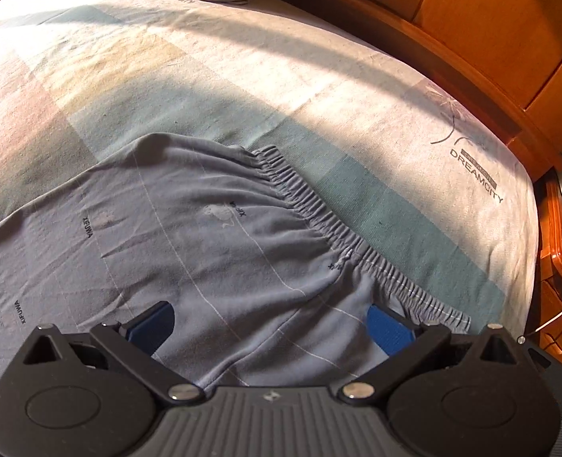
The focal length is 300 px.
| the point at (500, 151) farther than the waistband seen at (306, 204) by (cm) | 17.0 |
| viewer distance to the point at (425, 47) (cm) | 41.3 |
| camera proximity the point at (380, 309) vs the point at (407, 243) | point at (380, 309) |
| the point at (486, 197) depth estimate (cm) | 31.9 |
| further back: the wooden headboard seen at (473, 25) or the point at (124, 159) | wooden headboard seen at (473, 25) |
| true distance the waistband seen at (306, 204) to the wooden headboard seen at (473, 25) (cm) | 47.4 |
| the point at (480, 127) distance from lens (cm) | 41.5 |
